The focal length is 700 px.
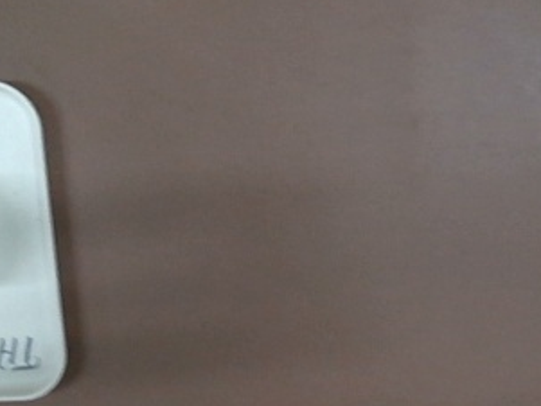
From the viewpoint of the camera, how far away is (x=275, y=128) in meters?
0.47

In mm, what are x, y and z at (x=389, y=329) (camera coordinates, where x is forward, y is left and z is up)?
(479, -84, -89)

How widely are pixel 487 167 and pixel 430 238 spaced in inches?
2.41

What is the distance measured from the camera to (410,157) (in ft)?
1.54

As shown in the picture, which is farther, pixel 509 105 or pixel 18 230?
pixel 18 230

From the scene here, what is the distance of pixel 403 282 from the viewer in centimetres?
47.6

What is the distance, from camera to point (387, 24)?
1.518 ft

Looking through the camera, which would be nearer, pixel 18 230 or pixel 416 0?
pixel 416 0

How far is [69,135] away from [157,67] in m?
0.07

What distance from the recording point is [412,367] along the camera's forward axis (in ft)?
1.57

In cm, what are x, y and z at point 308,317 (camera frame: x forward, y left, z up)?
(48.3, -2.7, -8.0)

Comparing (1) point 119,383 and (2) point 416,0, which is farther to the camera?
(1) point 119,383

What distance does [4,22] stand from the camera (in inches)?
19.03

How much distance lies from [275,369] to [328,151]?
6.18 inches

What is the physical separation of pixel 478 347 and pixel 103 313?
26.6cm

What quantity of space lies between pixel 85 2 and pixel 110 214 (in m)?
0.14

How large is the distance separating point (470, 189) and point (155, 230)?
0.712 ft

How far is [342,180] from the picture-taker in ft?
1.55

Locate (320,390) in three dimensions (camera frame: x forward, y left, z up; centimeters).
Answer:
(48.7, -3.6, -13.4)

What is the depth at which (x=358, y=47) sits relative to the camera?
466 mm

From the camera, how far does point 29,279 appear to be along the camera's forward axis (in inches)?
19.49
